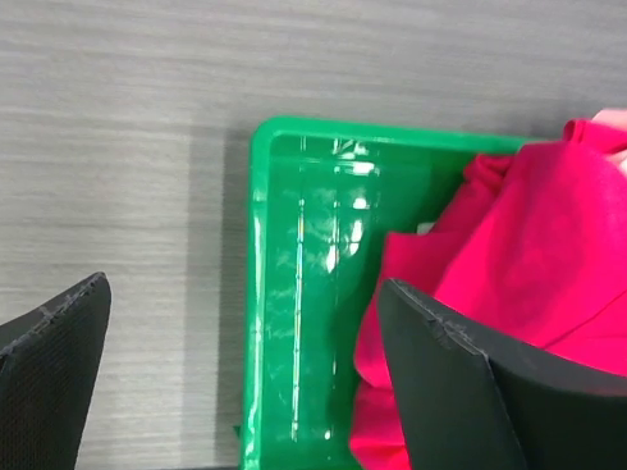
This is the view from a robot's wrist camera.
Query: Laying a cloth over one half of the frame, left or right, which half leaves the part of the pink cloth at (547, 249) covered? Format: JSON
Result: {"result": "right"}
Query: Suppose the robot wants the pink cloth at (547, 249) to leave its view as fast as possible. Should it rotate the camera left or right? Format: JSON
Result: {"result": "left"}
